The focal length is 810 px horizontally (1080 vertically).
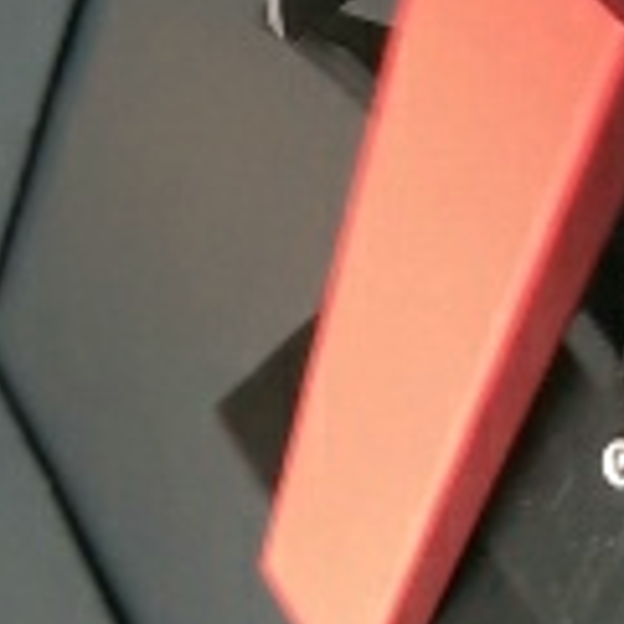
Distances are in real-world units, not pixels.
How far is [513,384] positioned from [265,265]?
0.153m

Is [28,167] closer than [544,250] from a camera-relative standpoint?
No

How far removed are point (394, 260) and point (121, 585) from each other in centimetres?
24.5

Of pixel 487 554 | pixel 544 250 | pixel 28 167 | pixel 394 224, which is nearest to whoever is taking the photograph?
pixel 544 250

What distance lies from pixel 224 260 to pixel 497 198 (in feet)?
0.607

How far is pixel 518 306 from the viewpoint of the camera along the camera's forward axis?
5.16 inches

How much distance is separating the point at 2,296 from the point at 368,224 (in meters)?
0.292

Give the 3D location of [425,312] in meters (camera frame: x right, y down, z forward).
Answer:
(0.021, 0.000, 0.148)

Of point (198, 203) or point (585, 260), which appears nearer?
point (585, 260)

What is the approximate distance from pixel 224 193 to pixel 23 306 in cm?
13.8

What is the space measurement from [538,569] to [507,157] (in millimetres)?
122

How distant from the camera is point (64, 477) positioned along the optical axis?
38.0 centimetres

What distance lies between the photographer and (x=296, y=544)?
0.674 feet

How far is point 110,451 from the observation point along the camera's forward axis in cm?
35.5

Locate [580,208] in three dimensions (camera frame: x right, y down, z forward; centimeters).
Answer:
(4.2, -1.2, 12.2)

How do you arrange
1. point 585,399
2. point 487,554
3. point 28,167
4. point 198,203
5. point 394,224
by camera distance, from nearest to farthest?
point 394,224, point 585,399, point 487,554, point 198,203, point 28,167

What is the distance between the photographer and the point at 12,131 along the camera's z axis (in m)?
0.365

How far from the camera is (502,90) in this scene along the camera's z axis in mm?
122

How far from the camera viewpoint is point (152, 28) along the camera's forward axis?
1.050 ft

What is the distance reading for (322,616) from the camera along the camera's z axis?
0.204 metres

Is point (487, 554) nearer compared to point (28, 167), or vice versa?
point (487, 554)

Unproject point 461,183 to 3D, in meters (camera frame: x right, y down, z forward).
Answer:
(0.025, -0.016, 0.133)

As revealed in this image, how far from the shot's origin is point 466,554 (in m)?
0.229
